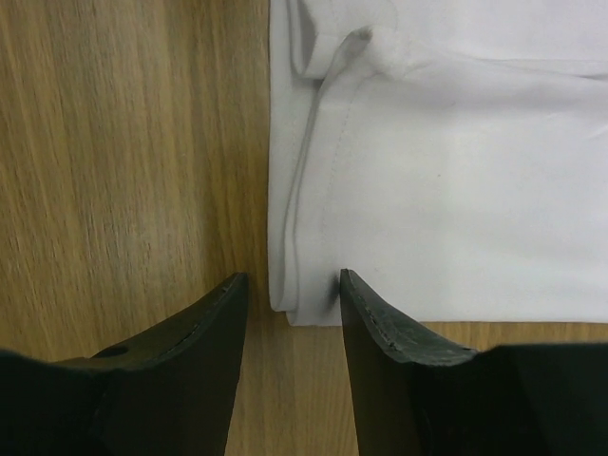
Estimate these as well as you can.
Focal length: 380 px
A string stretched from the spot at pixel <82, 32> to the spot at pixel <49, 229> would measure 7.0 cm.
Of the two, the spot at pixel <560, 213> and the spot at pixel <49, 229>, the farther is the spot at pixel <560, 213>.
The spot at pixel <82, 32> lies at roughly 12.6 cm from the camera.
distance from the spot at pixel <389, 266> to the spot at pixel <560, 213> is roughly 8.2 cm
